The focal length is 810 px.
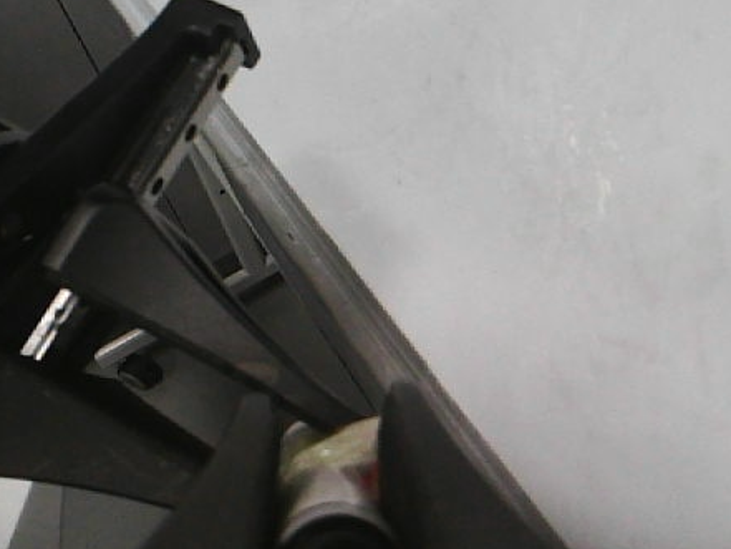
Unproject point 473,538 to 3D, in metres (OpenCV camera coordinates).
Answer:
(0.010, 0.024, 0.077)

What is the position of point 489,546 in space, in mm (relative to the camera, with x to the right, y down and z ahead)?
(11, 24, 75)

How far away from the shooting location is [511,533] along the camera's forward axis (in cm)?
7.7

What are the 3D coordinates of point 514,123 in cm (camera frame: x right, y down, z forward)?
(4.8, -4.8, 25.9)

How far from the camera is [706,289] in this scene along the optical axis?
21.5 cm

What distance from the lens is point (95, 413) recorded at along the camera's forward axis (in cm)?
14.7

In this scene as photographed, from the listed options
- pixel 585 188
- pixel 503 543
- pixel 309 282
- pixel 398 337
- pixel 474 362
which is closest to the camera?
pixel 503 543

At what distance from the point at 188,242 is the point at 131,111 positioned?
0.106 feet

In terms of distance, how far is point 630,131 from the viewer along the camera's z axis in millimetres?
232

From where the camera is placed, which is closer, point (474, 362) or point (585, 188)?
point (585, 188)

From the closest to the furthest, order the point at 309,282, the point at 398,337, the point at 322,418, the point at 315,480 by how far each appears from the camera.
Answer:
the point at 315,480, the point at 322,418, the point at 398,337, the point at 309,282

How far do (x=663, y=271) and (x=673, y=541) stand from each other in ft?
0.226

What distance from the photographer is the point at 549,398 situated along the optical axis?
0.796 ft

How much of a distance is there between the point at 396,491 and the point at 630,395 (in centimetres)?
15.1

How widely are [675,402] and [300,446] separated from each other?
11.5 cm

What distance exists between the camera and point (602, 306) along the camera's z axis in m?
0.234

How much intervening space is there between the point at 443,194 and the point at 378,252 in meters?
0.034

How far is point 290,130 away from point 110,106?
17.2 centimetres

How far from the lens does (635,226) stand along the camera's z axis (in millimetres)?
229

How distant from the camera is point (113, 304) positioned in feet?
0.492

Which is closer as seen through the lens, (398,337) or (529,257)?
(529,257)

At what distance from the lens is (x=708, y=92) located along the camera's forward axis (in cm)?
21.9

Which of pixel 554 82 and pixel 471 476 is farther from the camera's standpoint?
pixel 554 82
